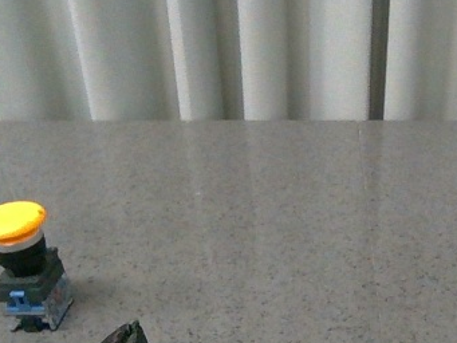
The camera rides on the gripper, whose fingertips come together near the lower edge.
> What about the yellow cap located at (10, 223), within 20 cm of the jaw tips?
nope
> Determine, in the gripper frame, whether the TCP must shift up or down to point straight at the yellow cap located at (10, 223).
down
